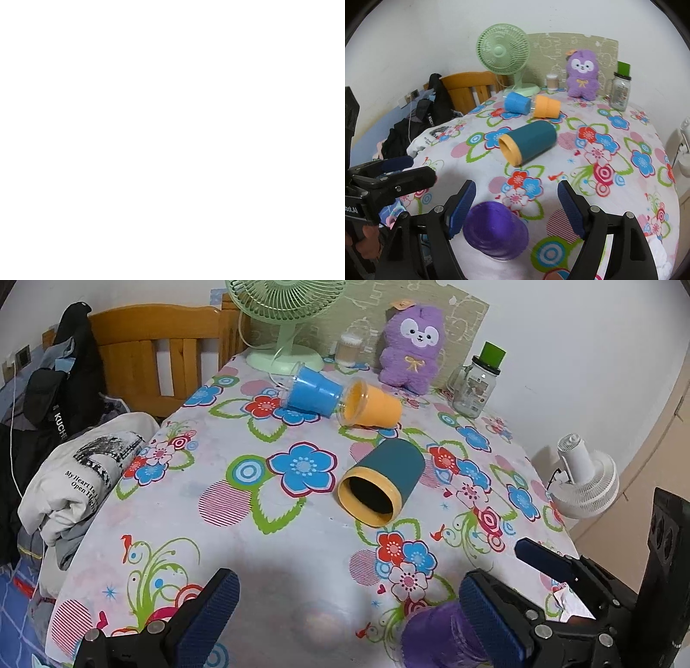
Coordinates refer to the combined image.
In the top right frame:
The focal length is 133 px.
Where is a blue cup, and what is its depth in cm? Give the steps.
Pixel: (517, 106)
Opposite edges: (504, 101), (531, 105)
Size in pixels = √((531 − 504)² + (105 − 101)²) = 27 px
Actual size ≈ 8.5 cm
Distance from the camera = focal length × actual size / size in pixels = 133 × 8.5 / 27 = 41.9 cm
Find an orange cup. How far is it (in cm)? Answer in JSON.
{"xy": [546, 106], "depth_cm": 33.9}
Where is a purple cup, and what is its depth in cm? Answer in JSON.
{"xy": [495, 230], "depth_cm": 9.8}
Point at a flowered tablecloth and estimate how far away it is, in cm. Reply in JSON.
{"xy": [592, 138], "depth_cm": 28.9}
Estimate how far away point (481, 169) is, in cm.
26.5
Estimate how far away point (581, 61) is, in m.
0.399
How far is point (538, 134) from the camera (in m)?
0.248
